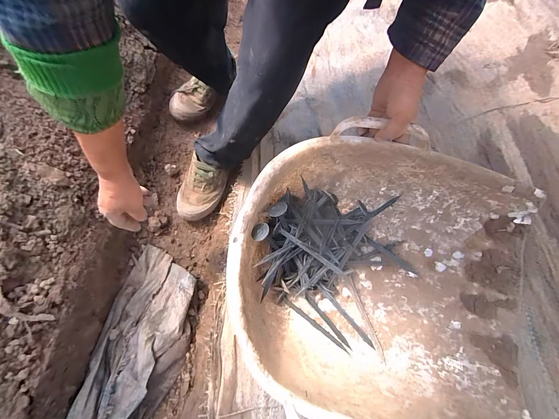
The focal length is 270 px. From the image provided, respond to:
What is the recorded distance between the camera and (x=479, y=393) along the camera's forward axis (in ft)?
1.215

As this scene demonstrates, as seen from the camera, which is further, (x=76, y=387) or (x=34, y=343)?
(x=76, y=387)

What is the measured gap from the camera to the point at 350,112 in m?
0.680

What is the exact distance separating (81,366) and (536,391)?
2.367 ft

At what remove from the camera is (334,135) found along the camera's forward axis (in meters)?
0.418

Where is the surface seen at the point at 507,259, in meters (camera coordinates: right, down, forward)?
(0.329, 0.072, 0.394)

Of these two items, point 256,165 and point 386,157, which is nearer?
point 386,157

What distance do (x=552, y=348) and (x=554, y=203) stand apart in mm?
231

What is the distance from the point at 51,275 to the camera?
0.447 meters

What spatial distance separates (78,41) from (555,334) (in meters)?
0.668

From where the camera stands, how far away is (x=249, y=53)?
0.384 metres

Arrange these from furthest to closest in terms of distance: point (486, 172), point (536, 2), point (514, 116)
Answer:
point (536, 2) → point (514, 116) → point (486, 172)

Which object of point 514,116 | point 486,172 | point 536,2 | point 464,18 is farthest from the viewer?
point 536,2

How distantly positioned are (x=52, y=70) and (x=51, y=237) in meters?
0.324

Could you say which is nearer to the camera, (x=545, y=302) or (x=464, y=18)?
(x=464, y=18)

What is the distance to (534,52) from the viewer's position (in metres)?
0.577

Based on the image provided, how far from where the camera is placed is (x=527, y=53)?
581 mm

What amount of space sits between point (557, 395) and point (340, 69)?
0.774 meters

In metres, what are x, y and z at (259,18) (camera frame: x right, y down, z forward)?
(-0.027, -0.257, 0.366)

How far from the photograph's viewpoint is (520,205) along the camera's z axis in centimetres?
38.4

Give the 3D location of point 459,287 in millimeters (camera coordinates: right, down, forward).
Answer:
(270, 117, 411)

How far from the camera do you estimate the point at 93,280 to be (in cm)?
50.5

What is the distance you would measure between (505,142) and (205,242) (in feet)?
2.227
